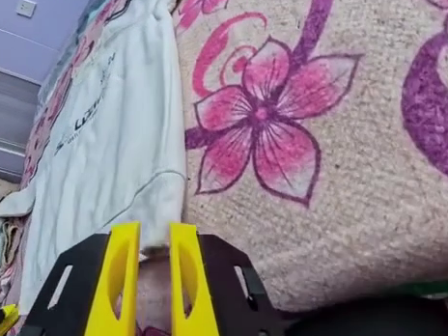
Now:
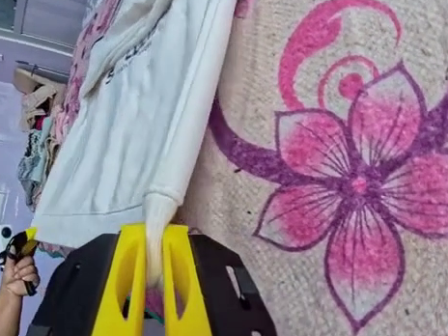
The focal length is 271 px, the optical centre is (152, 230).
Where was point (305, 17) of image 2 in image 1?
[205, 43]
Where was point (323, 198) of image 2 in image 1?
[239, 135]
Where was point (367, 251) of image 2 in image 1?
[284, 150]
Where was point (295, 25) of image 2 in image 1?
[200, 50]
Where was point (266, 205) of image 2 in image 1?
[201, 166]
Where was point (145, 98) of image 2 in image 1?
[93, 151]
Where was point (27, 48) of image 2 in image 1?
out of view
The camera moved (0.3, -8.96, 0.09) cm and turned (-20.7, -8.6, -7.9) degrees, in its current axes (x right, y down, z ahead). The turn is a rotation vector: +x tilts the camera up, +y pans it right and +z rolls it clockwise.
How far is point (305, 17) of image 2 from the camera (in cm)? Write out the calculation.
Same point in image 1: (205, 43)
Lens distortion: too large to triangulate
Estimated depth ≈ 13.3 cm
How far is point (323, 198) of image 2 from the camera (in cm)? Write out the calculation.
Same point in image 1: (239, 135)
Lens distortion: too large to triangulate
Estimated depth ≈ 12.5 cm
